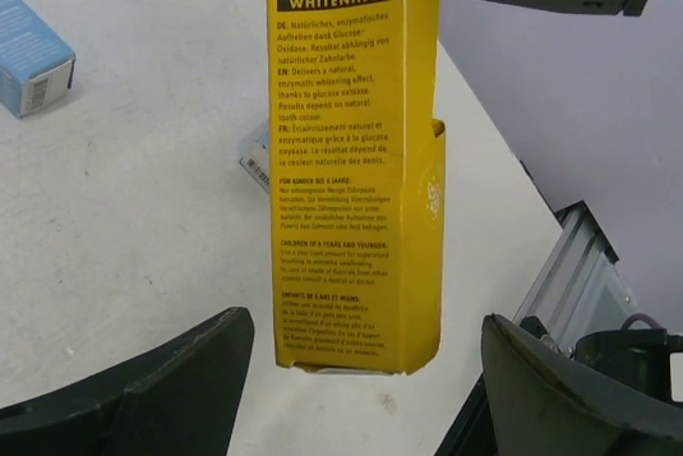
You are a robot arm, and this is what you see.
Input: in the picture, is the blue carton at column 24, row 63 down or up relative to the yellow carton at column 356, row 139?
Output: up
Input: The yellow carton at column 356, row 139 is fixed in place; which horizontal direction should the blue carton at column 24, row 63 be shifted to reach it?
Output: right
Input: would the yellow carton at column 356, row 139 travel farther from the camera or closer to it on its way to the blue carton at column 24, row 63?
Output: farther
